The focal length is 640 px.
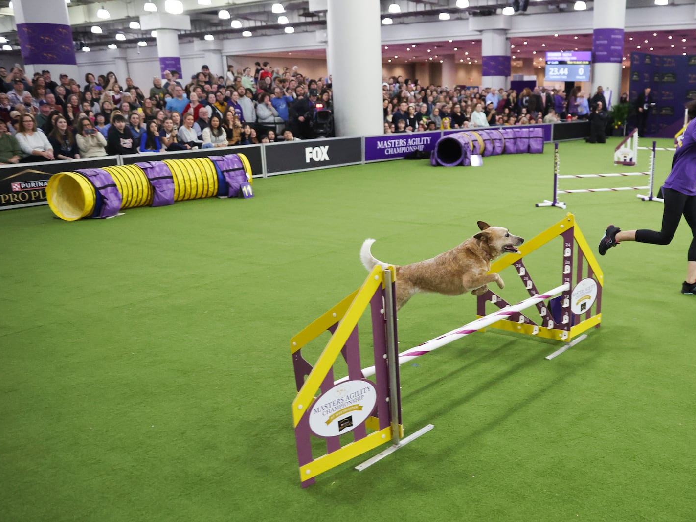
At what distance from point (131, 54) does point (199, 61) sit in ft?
18.8

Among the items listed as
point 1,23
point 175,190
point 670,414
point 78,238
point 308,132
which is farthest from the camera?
point 1,23

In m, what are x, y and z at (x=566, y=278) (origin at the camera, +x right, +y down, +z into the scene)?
(1.66, 0.13, 4.80)

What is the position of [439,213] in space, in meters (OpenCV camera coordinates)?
(1.48, -0.77, 10.25)

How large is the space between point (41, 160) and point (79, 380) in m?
8.91

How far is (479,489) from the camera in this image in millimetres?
3108

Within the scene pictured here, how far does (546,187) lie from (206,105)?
27.6 feet

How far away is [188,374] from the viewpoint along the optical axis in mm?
4574

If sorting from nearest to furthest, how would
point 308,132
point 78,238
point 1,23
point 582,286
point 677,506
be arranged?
point 677,506 < point 582,286 < point 78,238 < point 308,132 < point 1,23

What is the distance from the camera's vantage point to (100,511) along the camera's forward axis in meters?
3.05

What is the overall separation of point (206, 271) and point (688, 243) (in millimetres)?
5956

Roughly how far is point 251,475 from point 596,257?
5480 millimetres

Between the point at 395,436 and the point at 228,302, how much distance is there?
9.83 ft

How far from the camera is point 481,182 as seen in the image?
44.7 feet

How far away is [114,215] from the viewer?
35.7 feet

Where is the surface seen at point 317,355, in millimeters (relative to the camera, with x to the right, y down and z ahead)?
(-231, 726, 4890)

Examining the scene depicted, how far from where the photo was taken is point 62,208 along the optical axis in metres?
10.9

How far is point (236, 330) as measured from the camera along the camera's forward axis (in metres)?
5.39

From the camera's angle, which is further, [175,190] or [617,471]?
[175,190]

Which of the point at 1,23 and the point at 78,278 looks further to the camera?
the point at 1,23

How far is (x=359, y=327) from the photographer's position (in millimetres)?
5487

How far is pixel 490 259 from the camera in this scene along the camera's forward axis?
4.54 meters

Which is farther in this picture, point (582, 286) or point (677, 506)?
point (582, 286)
